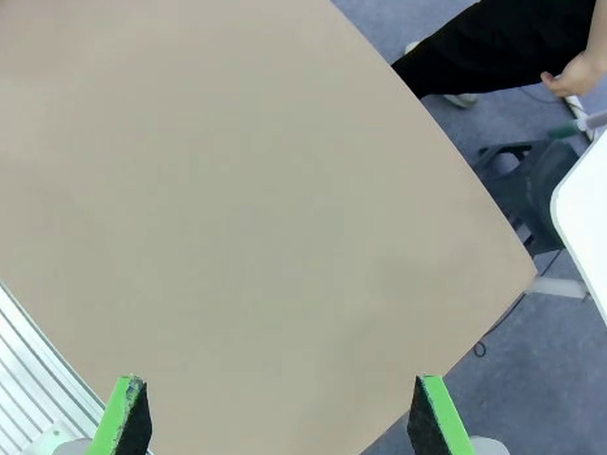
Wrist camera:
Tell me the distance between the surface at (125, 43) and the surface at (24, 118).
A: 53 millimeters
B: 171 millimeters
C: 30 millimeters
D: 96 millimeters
B
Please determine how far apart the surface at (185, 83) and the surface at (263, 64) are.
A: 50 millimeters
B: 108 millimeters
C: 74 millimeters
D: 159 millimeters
B
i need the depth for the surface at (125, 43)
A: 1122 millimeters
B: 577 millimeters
B
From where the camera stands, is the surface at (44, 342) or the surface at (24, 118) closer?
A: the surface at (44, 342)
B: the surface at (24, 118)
B
